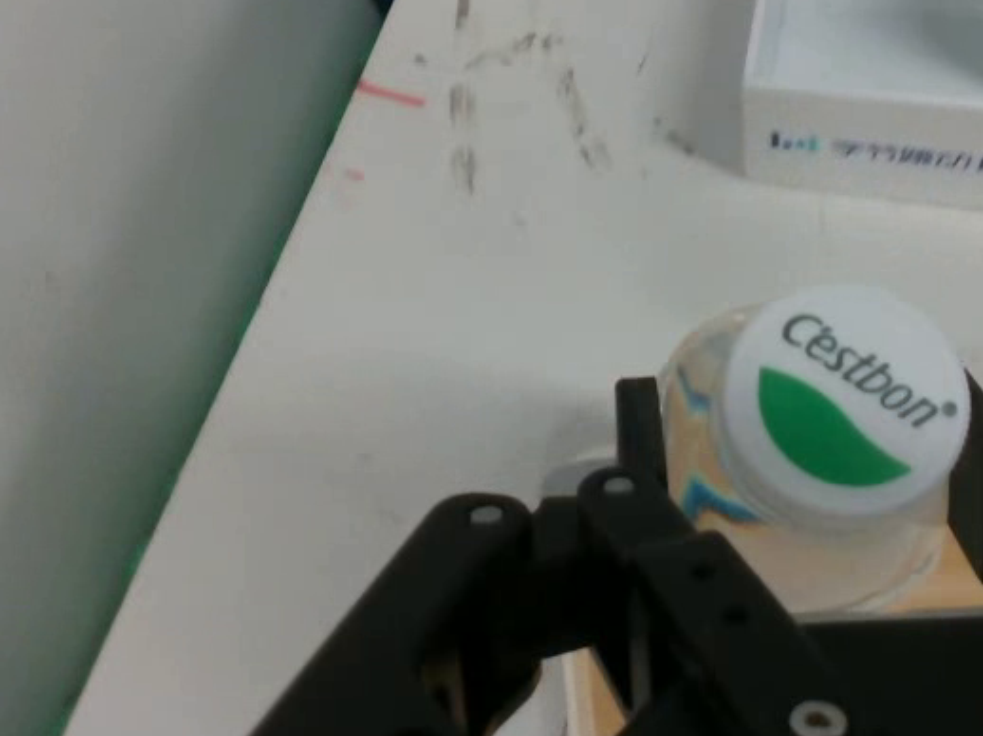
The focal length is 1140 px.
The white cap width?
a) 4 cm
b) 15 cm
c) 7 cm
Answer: a
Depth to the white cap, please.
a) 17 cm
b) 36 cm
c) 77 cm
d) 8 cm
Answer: a
